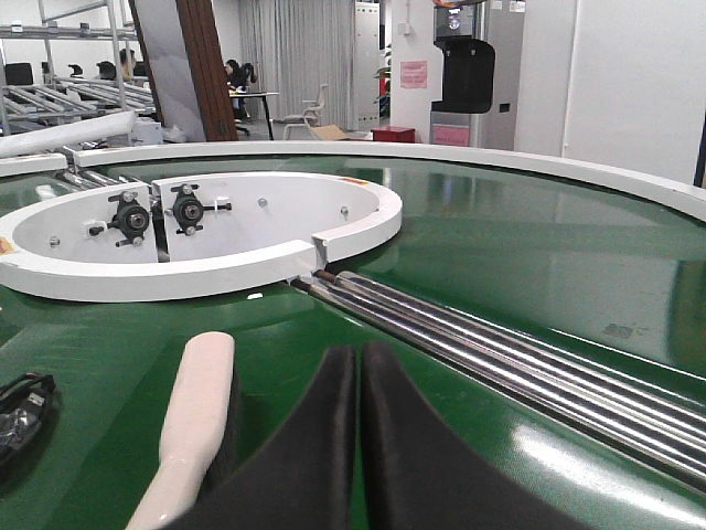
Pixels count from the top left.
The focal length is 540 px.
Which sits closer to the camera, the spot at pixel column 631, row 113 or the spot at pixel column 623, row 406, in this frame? The spot at pixel column 623, row 406 is nearer.
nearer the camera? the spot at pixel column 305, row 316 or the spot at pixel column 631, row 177 Going with the spot at pixel column 305, row 316.
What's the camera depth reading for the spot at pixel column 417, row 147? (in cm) That's 157.5 cm.
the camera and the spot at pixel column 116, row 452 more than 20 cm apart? yes
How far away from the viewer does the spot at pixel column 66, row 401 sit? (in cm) Close to 44.5 cm.
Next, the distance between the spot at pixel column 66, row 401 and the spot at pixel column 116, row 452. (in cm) approx 9.1 cm
